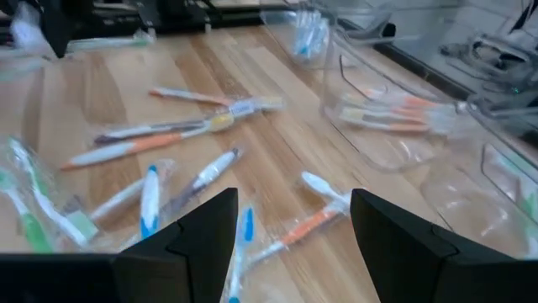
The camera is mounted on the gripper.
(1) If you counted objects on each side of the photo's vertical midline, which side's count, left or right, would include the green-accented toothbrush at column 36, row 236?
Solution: left
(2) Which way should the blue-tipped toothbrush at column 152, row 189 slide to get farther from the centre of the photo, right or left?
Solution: left
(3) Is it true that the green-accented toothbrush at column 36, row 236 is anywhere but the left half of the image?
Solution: no
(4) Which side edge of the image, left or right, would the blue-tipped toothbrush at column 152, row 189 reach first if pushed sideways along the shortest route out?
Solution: left
